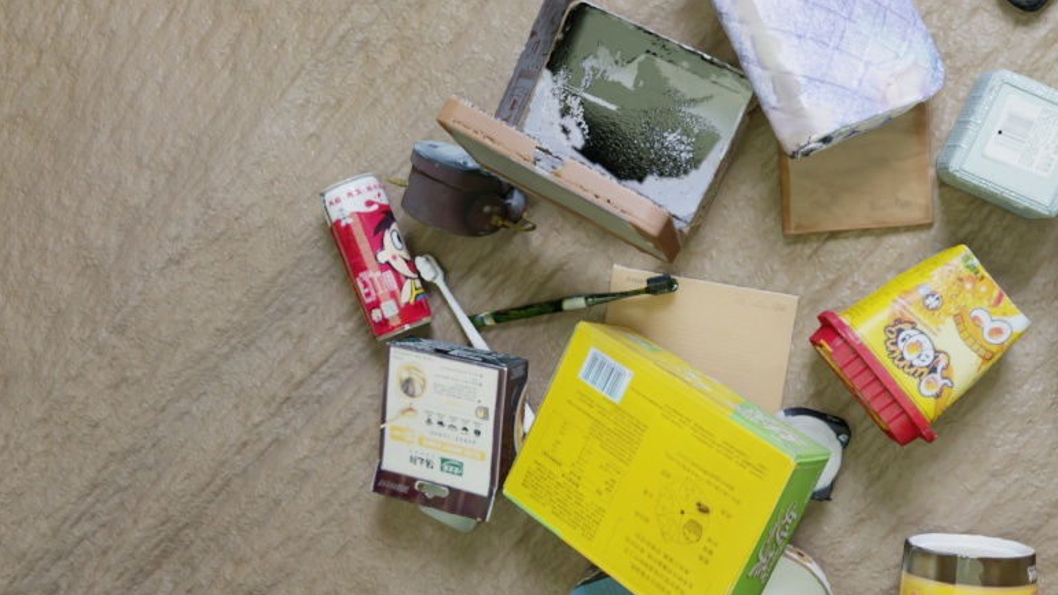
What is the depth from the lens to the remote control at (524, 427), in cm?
105.9
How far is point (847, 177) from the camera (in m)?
0.945
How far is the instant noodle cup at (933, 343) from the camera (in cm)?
91.8
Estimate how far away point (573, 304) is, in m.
1.009
